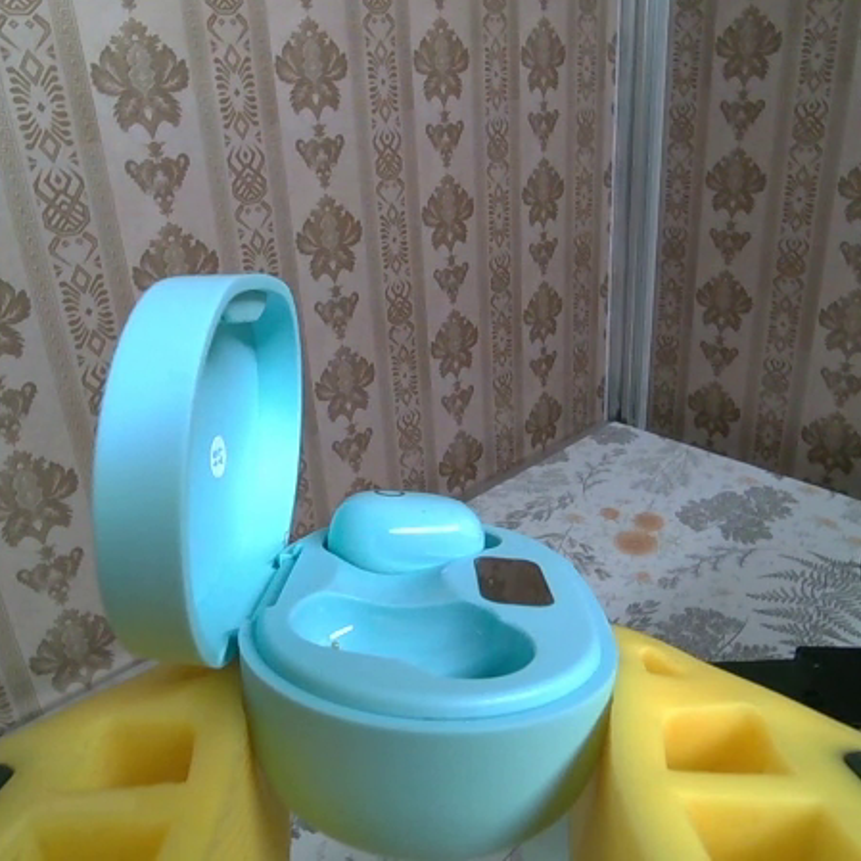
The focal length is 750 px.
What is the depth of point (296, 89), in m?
0.590
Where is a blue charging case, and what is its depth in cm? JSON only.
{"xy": [428, 697], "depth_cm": 6.2}
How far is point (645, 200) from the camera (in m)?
0.877
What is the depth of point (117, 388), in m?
0.060
